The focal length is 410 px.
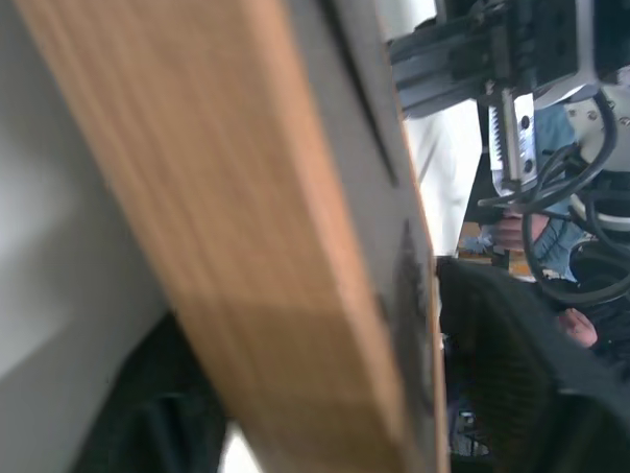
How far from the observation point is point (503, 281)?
0.078 meters

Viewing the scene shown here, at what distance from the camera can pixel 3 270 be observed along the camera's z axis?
64 millimetres

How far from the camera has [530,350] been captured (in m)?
0.064

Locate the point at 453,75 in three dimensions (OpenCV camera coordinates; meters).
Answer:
(0.054, -0.063, 0.161)

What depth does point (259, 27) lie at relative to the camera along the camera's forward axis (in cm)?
4.9

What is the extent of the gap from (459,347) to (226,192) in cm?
5.8

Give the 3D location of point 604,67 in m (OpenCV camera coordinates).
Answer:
(0.107, -0.063, 0.152)

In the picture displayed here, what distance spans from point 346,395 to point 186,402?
2.4 cm

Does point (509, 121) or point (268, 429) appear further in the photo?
point (509, 121)

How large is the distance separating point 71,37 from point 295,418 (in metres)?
0.062

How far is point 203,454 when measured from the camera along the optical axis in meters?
0.067

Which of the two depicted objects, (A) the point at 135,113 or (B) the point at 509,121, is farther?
(B) the point at 509,121

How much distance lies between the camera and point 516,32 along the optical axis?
149 mm

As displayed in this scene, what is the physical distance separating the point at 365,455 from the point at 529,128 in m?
0.147

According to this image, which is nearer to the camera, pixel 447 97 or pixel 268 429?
pixel 268 429

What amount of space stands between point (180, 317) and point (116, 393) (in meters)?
0.015

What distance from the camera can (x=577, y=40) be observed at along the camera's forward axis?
0.485ft

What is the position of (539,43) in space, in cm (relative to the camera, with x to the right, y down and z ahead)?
(8.2, -7.0, 14.9)

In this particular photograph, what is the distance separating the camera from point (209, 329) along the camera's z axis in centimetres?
6.1

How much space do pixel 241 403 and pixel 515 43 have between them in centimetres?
15.5

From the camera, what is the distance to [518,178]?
16.2cm
